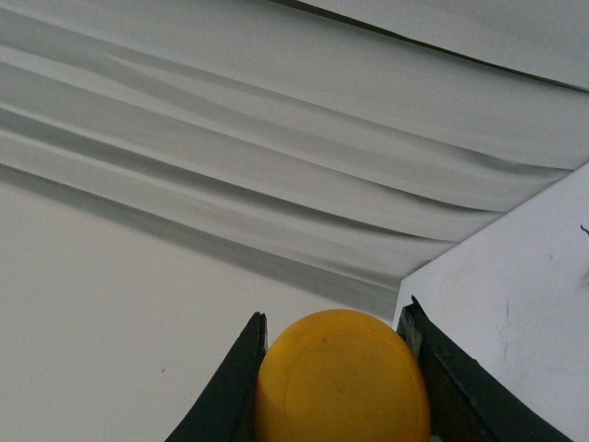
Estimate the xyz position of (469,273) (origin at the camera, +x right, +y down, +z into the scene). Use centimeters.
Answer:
(26.6, 8.0, 59.9)

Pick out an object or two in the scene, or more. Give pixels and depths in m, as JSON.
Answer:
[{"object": "round yellow cap", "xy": [343, 388], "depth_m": 0.075}]

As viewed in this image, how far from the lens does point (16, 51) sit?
1.441 feet

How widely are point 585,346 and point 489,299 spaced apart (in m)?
0.173

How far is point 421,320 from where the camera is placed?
90 millimetres

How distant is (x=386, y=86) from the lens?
36.7cm

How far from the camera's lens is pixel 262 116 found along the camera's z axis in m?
0.444

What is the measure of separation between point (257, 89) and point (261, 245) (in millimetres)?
468

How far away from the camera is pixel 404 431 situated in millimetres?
74

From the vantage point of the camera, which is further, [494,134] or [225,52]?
[494,134]

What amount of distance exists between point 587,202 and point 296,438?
0.452 metres

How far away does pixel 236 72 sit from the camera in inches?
15.13

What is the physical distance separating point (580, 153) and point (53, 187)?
0.912 meters

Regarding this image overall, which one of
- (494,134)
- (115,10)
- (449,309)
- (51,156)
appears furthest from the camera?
(51,156)

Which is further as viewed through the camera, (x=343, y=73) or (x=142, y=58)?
(x=142, y=58)

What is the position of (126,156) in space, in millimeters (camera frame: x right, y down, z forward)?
(-264, -100, 611)

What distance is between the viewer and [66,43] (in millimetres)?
407

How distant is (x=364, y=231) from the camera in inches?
26.63
